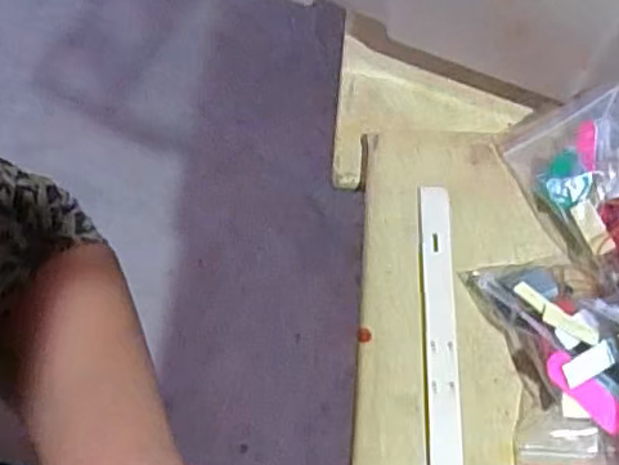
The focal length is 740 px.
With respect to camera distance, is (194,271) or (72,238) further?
(194,271)

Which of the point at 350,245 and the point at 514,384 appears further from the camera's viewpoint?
the point at 350,245

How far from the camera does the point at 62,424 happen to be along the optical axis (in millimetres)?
322

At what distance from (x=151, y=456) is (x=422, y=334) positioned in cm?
14.1

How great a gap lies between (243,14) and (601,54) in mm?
1081

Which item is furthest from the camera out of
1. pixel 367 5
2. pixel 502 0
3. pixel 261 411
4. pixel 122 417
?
pixel 261 411

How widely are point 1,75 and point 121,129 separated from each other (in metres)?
0.324

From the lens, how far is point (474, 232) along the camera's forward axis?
0.391 metres

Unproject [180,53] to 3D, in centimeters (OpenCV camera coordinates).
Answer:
(-23.6, -33.0, 137.6)

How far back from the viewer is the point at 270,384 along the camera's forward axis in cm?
112.2

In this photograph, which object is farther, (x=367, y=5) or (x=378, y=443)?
(x=367, y=5)

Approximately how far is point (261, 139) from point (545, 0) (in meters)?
0.986

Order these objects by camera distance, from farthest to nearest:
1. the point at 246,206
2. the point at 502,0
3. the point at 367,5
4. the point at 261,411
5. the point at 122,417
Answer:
the point at 246,206
the point at 261,411
the point at 367,5
the point at 502,0
the point at 122,417

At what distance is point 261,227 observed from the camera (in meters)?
1.248

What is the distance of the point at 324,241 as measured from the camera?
121.6cm

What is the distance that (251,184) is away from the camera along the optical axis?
4.234ft

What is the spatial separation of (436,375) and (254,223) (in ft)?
2.991

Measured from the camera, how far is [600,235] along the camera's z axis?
0.368 m

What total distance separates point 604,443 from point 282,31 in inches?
45.08

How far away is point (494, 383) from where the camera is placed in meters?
0.360

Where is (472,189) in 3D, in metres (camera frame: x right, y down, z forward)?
(0.089, -0.023, 0.401)

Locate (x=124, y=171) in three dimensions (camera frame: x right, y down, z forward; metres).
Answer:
(-0.323, -0.106, 1.306)

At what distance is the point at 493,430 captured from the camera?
0.351m
